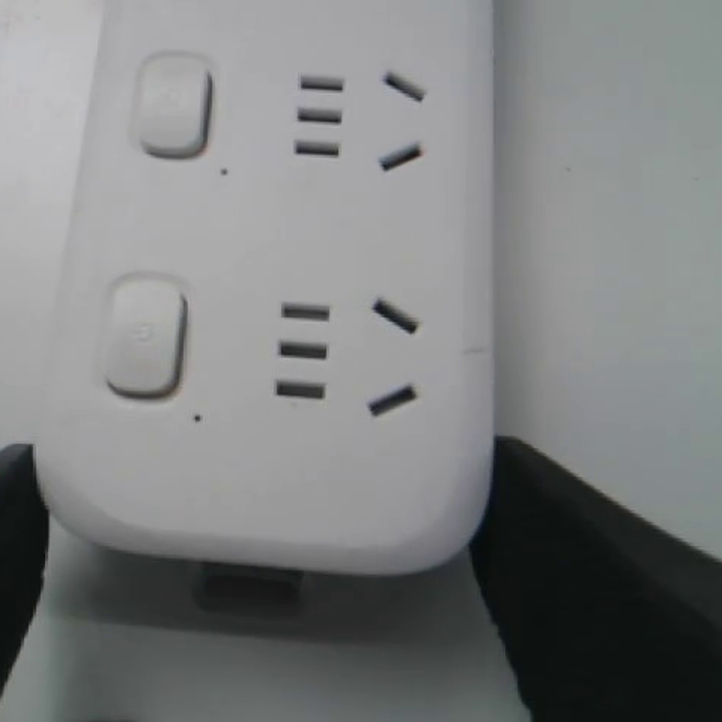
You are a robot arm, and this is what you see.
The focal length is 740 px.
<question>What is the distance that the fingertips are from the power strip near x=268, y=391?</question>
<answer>2.7 cm</answer>
